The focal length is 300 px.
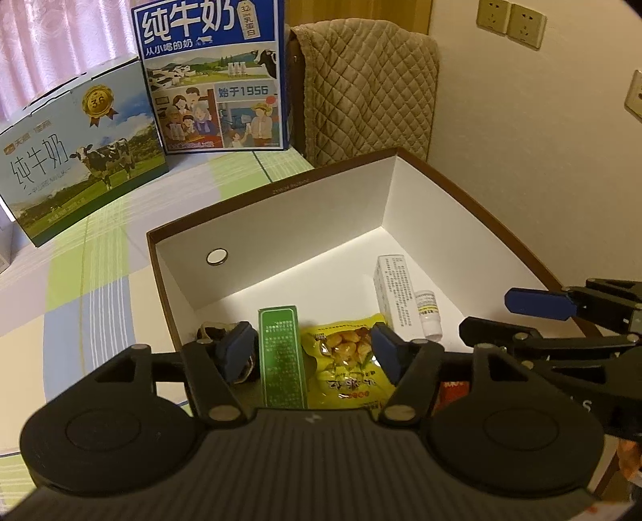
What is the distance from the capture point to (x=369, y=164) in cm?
27.0

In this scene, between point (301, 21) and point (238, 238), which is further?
point (301, 21)

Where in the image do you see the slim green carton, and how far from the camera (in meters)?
(281, 353), 0.205 meters

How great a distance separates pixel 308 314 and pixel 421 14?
75.1 cm

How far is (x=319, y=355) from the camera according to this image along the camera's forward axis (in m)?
0.24

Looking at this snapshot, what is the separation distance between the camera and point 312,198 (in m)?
0.26

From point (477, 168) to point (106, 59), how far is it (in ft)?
4.60

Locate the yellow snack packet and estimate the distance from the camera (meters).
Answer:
(349,357), 0.242 meters

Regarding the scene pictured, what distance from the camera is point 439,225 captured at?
27.4 centimetres

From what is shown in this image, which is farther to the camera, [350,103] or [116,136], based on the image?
[350,103]

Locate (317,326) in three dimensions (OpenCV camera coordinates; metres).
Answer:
(0.004, 0.068, 0.277)

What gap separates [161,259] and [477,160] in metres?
0.75

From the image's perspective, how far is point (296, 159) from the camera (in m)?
0.46

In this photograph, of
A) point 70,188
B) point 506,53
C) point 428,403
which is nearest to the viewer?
point 428,403

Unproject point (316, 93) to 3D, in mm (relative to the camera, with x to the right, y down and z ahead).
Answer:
(7, -310, 516)

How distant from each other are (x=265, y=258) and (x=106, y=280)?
213 mm

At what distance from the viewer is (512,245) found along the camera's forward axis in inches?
7.98

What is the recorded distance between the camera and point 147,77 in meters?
0.35

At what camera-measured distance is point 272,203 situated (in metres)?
0.24
